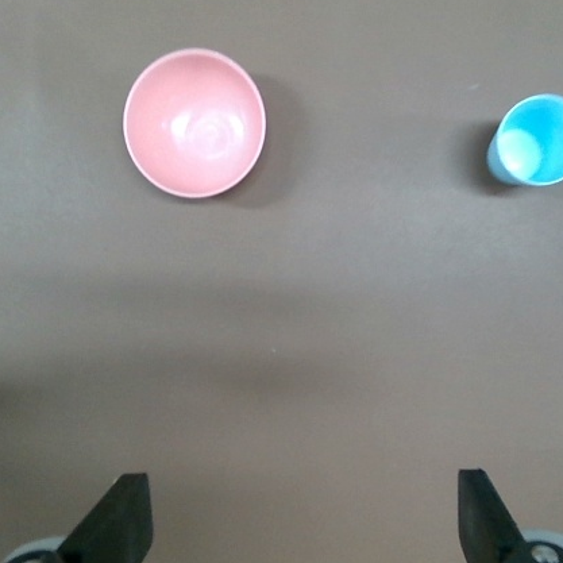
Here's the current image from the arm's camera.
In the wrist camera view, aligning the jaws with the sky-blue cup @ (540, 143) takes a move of 0.21 m right and 0.16 m up.
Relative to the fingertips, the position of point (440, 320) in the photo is higher.
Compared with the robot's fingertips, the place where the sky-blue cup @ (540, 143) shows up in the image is higher.
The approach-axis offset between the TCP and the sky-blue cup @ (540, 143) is 0.36 m.
